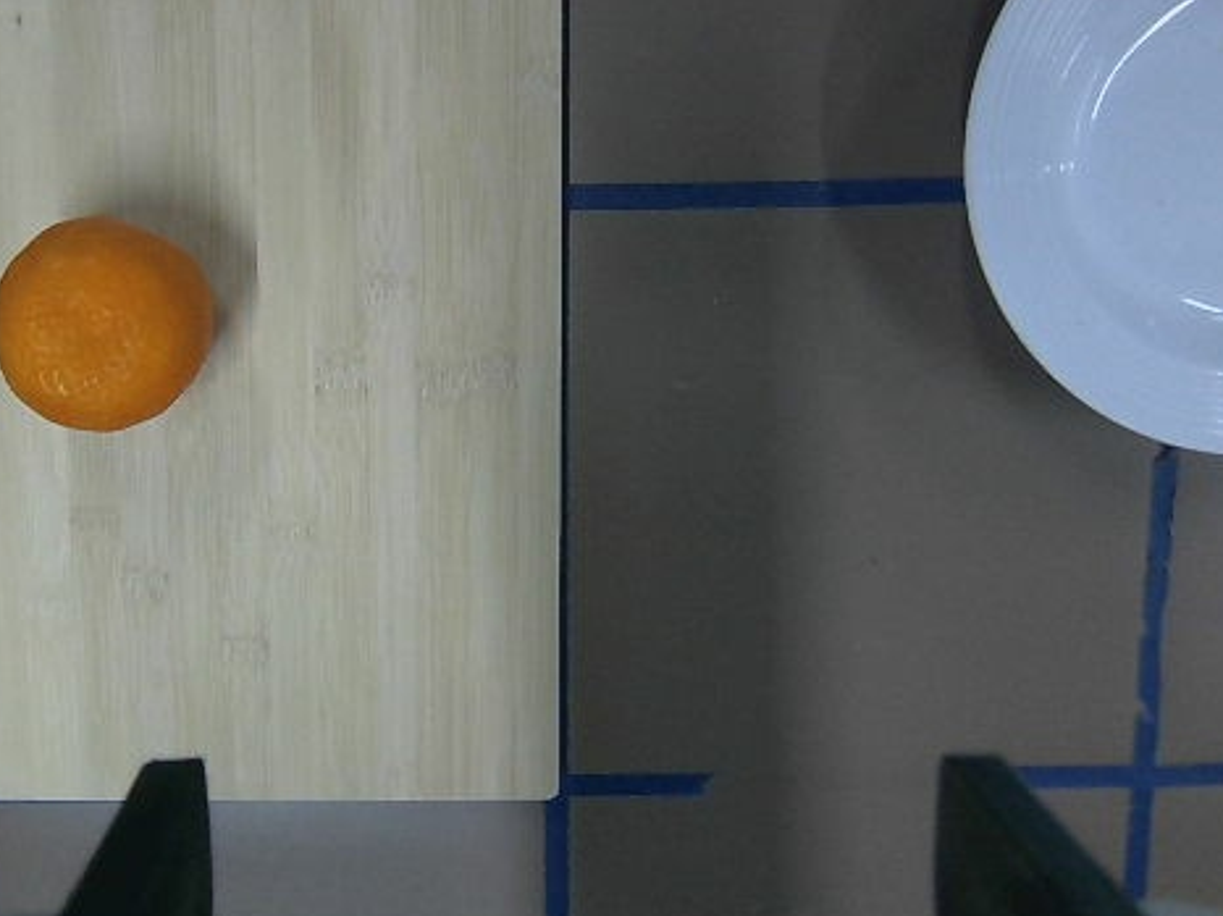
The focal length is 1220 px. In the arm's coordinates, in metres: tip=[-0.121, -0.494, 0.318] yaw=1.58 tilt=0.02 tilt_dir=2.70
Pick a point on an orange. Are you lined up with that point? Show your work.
Orange: at (103, 305)
Where the gripper would land: (502, 423)
Error right in the image ≈ -0.130 m
Error up in the image ≈ 0.051 m
Image right, in the arm's axes = (cos(yaw), sin(yaw)) = (cos(1.58), sin(1.58)) = (-0.009, 1.000)
Image up, in the arm's axes = (-sin(yaw), cos(yaw)) = (-1.000, -0.009)
Move = error right * image right + error up * image up = -0.130 * (-0.009, 1.000) + 0.051 * (-1.000, -0.009) = (-0.050, -0.130) m
New position = tip + move = (-0.121, -0.494) + (-0.050, -0.130) = (-0.171, -0.624) m
Length of the move = sqrt((-0.050)^2 + (-0.130)^2) = 0.139 m
Lined up (within 0.02 m)? 0.139 >= 0.02, so no
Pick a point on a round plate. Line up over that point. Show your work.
Round plate: at (1135, 108)
Where the gripper would land: (502, 423)
Error right in the image ≈ 0.238 m
Error up in the image ≈ 0.114 m
Image right, in the arm's axes = (cos(yaw), sin(yaw)) = (cos(1.58), sin(1.58)) = (-0.009, 1.000)
Image up, in the arm's axes = (-sin(yaw), cos(yaw)) = (-1.000, -0.009)
Move = error right * image right + error up * image up = 0.238 * (-0.009, 1.000) + 0.114 * (-1.000, -0.009) = (-0.116, 0.237) m
New position = tip + move = (-0.121, -0.494) + (-0.116, 0.237) = (-0.237, -0.257) m
Length of the move = sqrt((-0.116)^2 + 0.237^2) = 0.264 m
Lined up before the move (within 0.02 m)? 0.264 >= 0.02, so no
